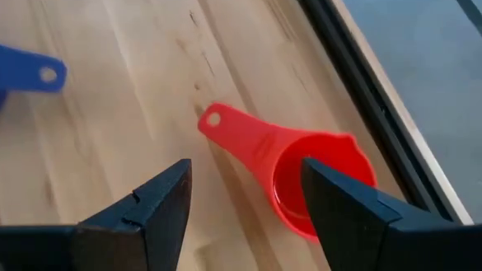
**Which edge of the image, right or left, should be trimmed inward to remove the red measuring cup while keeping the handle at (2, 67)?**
Right

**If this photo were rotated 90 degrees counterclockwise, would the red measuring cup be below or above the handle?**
Above

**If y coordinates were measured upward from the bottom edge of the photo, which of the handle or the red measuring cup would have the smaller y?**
The red measuring cup

